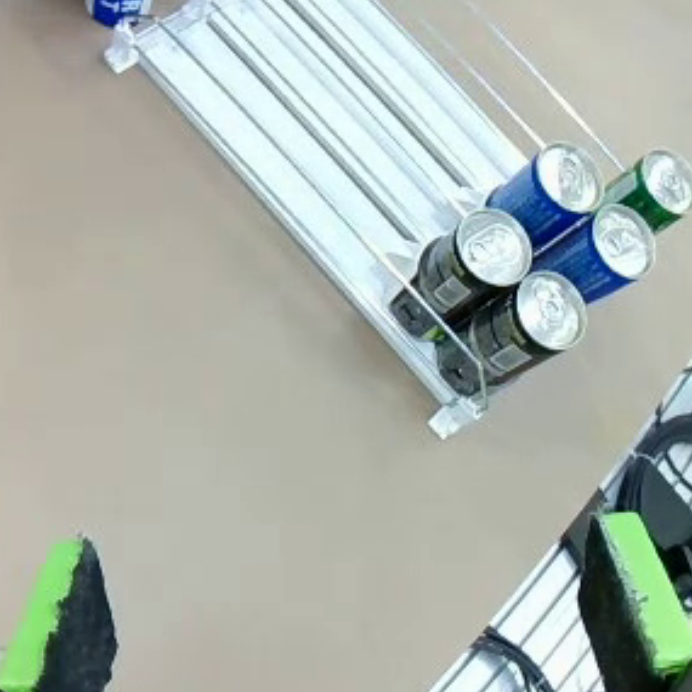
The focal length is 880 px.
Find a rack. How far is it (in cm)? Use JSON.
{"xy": [346, 120], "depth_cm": 67.8}
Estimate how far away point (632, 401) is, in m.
0.68
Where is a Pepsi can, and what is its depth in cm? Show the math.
Location: (610, 248)
Edges: (576, 226), (620, 284)
Size in the image = √((620 - 576)² + (284 - 226)²) = 73 px
Physical size ≈ 4.8 cm
Distance = focal length × physical size / size in the image = 880 × 4.8 / 73 = 57.9 cm
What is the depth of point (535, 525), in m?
0.62
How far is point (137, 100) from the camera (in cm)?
63.7
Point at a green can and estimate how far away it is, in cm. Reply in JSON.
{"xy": [659, 188], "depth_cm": 56.9}
